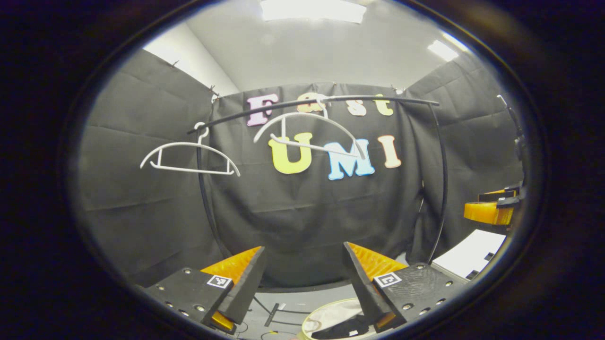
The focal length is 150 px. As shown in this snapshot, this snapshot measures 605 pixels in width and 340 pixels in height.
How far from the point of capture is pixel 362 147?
1057mm

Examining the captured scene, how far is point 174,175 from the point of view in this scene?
69.7 centimetres

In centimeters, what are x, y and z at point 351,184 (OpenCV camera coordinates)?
(34.3, 10.3, 101.2)

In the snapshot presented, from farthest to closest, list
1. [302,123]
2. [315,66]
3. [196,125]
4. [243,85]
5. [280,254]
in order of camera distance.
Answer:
[243,85] → [315,66] → [302,123] → [280,254] → [196,125]

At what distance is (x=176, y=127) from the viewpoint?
0.74m

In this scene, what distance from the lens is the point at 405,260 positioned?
1052 mm

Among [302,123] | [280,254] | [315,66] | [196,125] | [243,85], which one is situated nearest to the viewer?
[196,125]

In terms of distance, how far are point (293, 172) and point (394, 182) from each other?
0.78m

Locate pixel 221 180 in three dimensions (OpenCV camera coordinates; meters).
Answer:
(-0.602, 0.071, 1.021)

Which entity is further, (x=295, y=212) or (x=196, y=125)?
(x=295, y=212)

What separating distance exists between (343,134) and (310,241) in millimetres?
927

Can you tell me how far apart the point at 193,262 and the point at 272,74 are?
292.4 centimetres

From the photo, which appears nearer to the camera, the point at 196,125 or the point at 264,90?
the point at 196,125

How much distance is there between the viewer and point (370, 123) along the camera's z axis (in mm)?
1090

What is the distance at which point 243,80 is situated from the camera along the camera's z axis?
209.0 centimetres

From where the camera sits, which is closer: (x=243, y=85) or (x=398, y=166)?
(x=398, y=166)

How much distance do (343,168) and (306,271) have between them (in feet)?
3.17

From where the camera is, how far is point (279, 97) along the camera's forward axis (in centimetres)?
118.2

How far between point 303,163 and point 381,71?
2.38 meters

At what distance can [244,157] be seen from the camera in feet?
3.49

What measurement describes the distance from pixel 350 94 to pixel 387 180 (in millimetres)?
908

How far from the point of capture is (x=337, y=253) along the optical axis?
0.96 meters

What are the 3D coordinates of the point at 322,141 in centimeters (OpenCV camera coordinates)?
(15.2, -25.7, 109.7)
